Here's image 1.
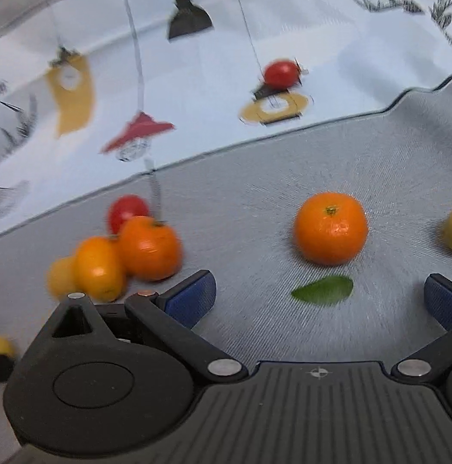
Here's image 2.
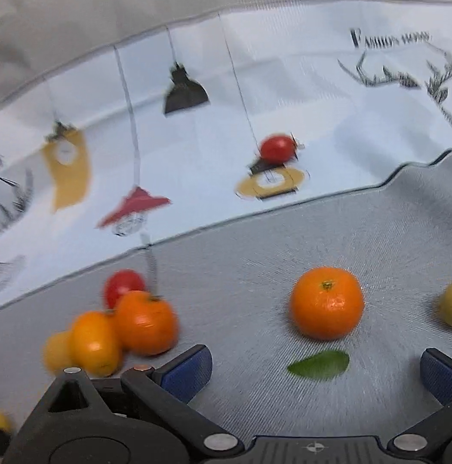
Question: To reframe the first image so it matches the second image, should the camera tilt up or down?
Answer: up

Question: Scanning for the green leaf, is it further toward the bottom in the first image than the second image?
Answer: no

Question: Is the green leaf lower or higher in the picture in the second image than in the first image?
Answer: lower

